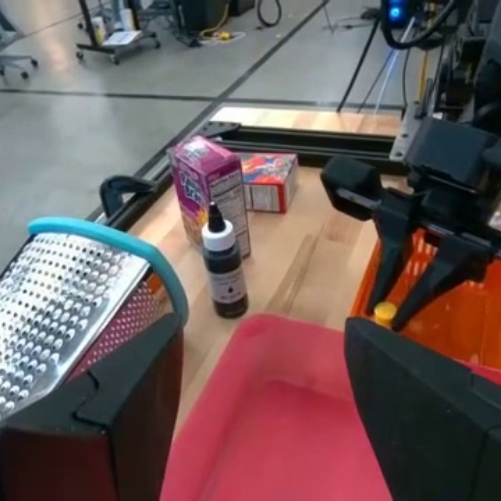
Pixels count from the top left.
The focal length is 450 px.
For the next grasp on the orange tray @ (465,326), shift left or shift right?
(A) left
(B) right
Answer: (B) right
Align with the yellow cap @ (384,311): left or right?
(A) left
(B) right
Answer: (B) right
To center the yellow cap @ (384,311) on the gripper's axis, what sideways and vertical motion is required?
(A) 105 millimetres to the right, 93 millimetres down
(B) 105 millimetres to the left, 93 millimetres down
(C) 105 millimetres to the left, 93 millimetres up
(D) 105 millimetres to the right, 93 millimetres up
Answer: (A) 105 millimetres to the right, 93 millimetres down
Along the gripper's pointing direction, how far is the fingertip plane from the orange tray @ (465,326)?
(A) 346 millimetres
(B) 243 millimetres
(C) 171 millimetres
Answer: (B) 243 millimetres
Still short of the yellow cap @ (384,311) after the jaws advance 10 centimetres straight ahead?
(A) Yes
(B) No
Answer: (A) Yes
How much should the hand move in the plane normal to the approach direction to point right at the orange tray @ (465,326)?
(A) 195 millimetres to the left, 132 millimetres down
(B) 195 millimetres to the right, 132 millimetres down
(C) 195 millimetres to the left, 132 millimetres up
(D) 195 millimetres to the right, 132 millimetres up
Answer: (B) 195 millimetres to the right, 132 millimetres down
